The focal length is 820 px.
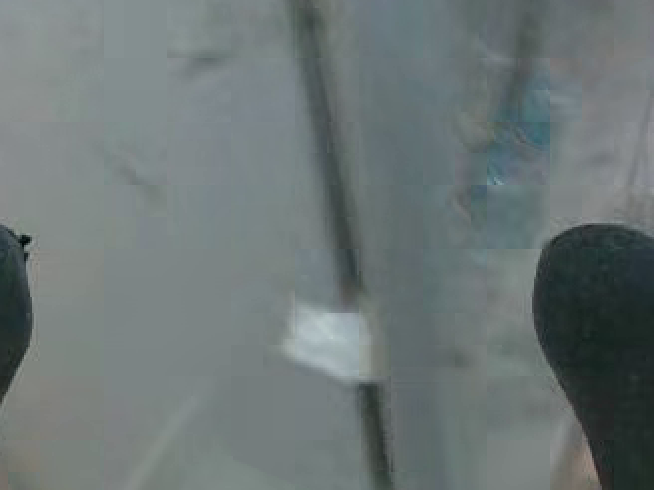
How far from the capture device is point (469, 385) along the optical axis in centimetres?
32.9

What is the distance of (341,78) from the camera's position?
22.3 cm

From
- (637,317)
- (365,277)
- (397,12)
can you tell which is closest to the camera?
(637,317)

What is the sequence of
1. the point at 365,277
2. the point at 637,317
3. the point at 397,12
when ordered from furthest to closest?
the point at 365,277, the point at 397,12, the point at 637,317

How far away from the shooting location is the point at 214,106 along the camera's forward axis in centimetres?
25.5

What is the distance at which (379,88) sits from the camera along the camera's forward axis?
225 mm

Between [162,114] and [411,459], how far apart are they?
0.544 feet

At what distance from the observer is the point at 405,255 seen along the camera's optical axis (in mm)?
263

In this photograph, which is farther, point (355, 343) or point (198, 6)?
point (355, 343)

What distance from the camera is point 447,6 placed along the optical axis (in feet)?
0.79

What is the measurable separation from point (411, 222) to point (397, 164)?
0.074ft

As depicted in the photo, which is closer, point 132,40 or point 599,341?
point 599,341

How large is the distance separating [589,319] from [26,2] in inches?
9.72

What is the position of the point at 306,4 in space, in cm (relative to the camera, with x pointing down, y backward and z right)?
(-6.4, -21.3, -0.6)

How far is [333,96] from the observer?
0.23 metres

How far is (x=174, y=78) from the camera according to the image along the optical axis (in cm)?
25.7

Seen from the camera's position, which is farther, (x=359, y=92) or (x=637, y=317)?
(x=359, y=92)

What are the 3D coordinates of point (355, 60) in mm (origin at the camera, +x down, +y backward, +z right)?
(-49, -218, 7)

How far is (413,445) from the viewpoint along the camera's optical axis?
12.66 inches

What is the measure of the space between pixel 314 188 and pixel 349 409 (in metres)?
0.11

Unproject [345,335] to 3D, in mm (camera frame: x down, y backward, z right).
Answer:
(32, -294, 6)

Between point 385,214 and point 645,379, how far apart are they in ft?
0.56

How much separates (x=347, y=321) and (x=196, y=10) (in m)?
0.12
